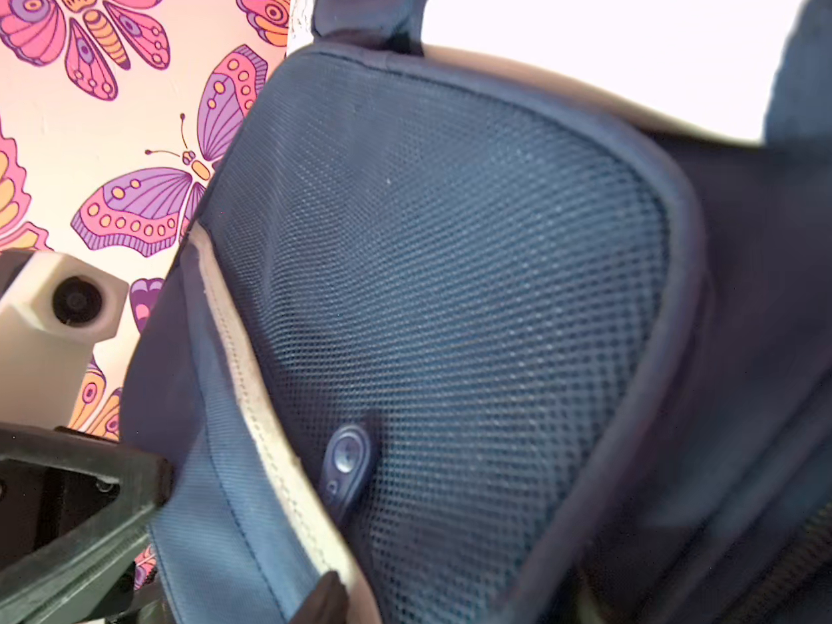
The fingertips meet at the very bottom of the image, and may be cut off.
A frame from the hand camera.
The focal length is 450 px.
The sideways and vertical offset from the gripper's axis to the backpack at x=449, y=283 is 0.1in left and 2.1in up.
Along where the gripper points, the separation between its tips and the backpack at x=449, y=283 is 1.3in.
